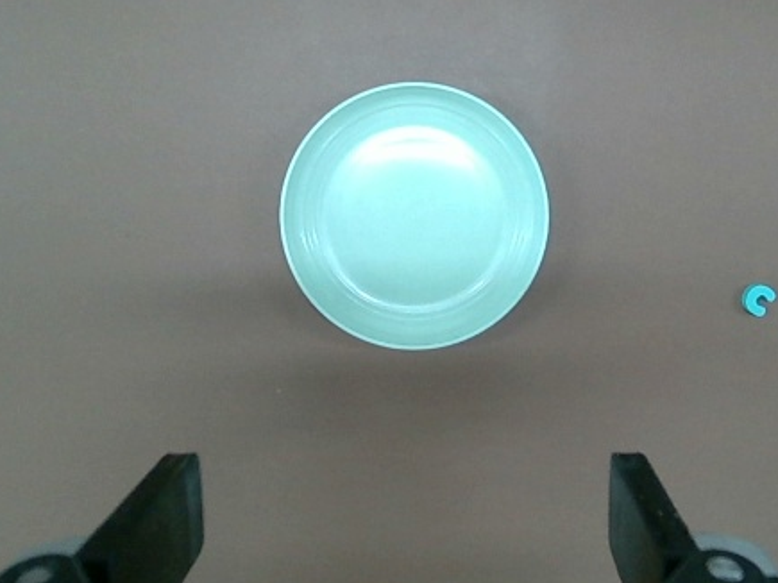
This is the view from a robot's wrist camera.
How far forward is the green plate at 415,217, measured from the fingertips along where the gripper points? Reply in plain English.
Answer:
Along the gripper's pointing direction, the green plate at 415,217 lies ahead of the fingertips by 367 millimetres.
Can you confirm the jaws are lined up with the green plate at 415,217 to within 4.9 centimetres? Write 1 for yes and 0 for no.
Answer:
1
